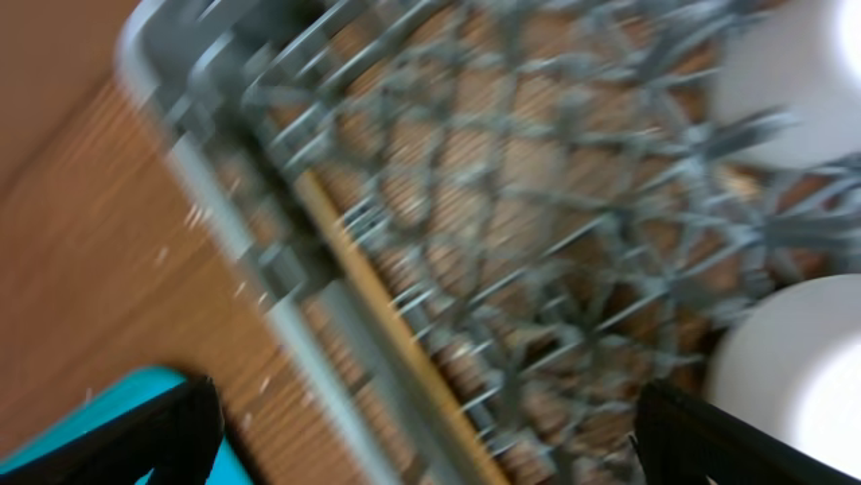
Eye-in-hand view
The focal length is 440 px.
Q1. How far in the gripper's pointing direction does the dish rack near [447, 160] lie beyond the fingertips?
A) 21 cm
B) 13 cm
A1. A

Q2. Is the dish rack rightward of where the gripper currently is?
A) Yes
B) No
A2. A

